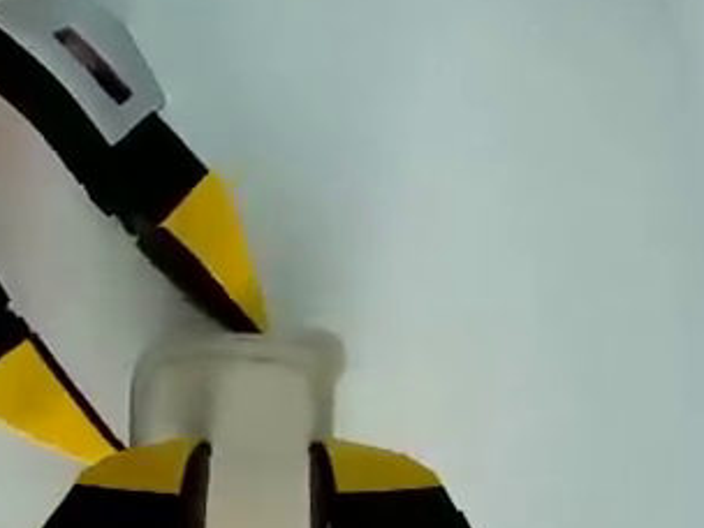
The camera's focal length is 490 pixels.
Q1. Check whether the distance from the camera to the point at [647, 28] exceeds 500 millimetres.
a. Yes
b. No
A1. b

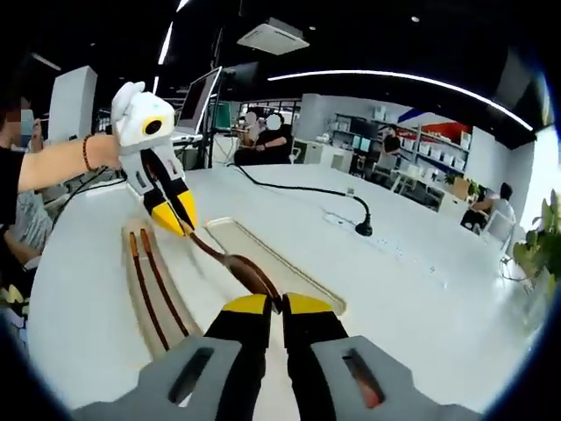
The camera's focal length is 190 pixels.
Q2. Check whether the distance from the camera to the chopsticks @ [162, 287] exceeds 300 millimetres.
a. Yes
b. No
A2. b

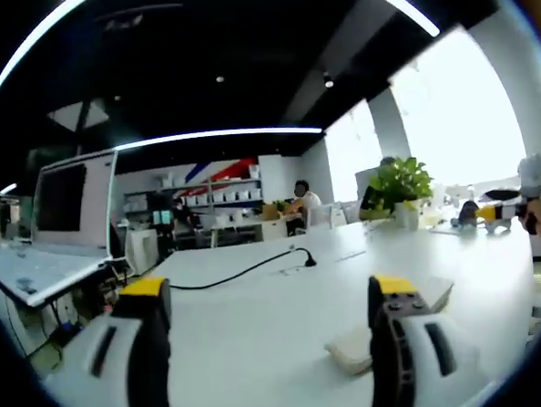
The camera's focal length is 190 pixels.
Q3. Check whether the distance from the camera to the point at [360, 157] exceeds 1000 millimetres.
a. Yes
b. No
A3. a

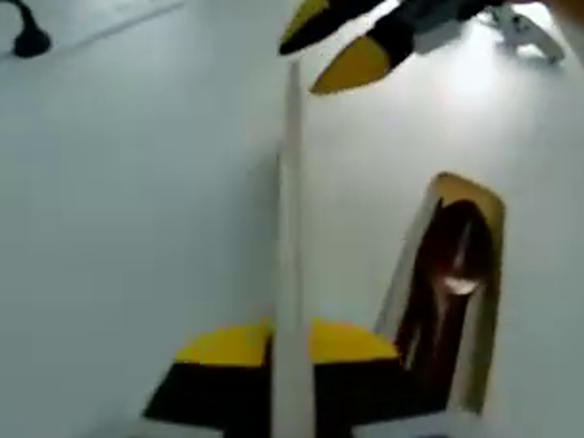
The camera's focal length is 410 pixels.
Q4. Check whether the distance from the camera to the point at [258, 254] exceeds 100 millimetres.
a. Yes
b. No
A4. a

